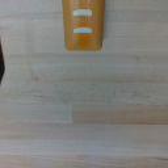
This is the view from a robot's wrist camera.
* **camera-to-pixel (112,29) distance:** 20.8 cm
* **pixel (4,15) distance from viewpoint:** 19.9 cm
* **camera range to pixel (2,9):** 19.6 cm
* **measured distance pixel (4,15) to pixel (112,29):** 13.4 cm
